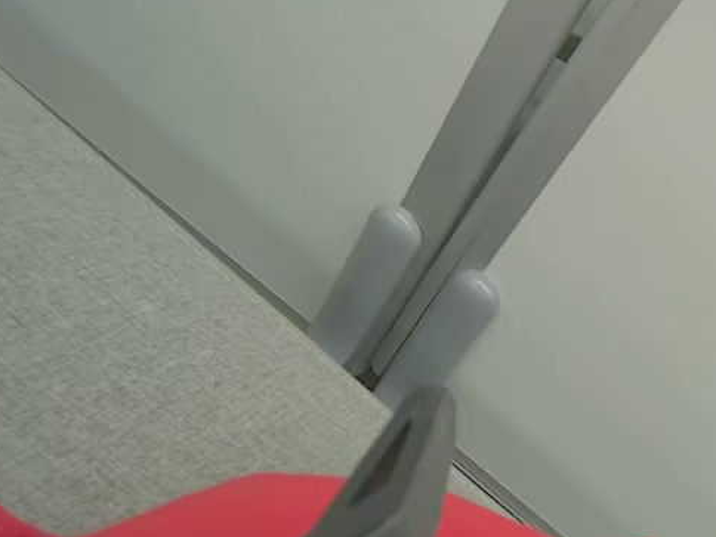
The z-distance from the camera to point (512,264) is 48.6cm.
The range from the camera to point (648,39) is 38.1cm.
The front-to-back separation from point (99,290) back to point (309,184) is 29.6cm.
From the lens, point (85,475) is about 20.7cm away.
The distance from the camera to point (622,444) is 48.5cm.
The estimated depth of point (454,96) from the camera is 46.3cm.
